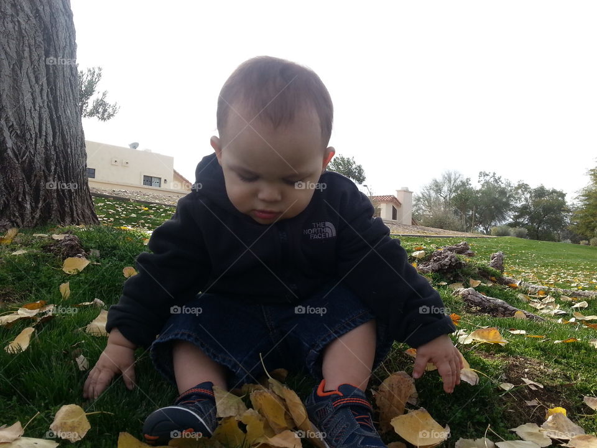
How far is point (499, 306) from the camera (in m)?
1.05
